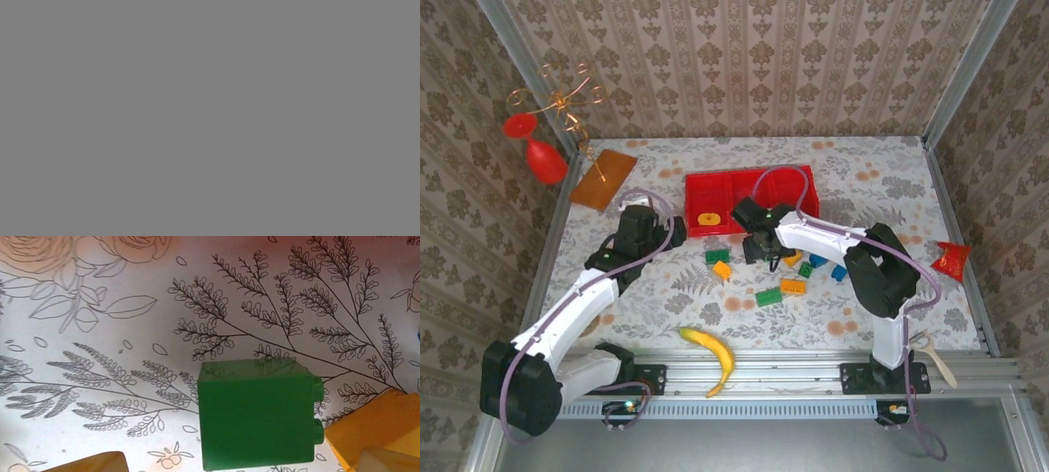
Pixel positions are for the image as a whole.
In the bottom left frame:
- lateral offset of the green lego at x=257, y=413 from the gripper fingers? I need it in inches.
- 0.2 inches to the right
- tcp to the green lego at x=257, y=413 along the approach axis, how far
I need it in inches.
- approx. 0.4 inches
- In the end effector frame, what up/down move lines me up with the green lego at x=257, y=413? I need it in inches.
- 0.4 inches up
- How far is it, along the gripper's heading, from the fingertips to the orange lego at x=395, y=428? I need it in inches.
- approx. 0.7 inches
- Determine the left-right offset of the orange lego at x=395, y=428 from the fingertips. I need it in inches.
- 2.2 inches to the right
